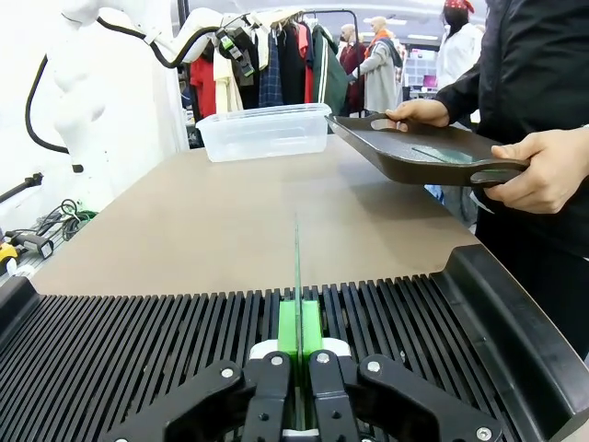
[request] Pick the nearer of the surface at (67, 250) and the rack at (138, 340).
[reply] The rack at (138, 340)
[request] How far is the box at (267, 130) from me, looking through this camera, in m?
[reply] Approx. 0.741 m
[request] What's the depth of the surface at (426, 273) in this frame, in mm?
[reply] Approx. 300 mm
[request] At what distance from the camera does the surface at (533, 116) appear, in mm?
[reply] Approx. 367 mm
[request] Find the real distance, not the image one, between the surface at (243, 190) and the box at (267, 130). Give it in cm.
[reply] Approx. 23.5 cm
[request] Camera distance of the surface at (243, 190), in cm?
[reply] Approx. 57.0 cm
